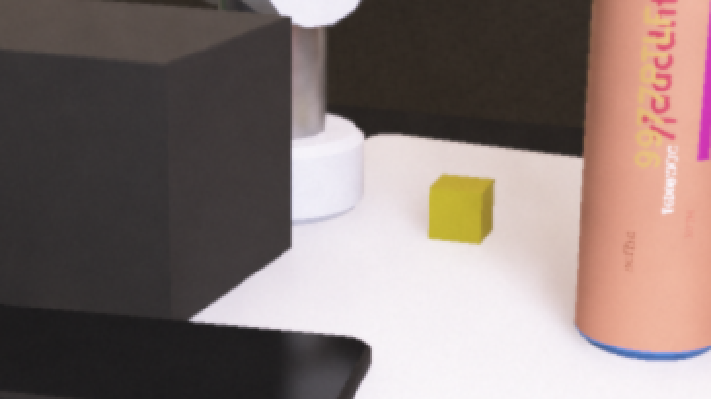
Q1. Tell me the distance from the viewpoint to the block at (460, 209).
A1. roughly 66.8 centimetres

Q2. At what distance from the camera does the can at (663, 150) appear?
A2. roughly 52.3 centimetres

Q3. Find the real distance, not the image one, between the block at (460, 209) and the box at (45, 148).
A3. roughly 18.7 centimetres

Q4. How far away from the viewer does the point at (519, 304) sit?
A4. roughly 60.1 centimetres

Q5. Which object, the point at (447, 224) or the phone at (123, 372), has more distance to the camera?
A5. the point at (447, 224)

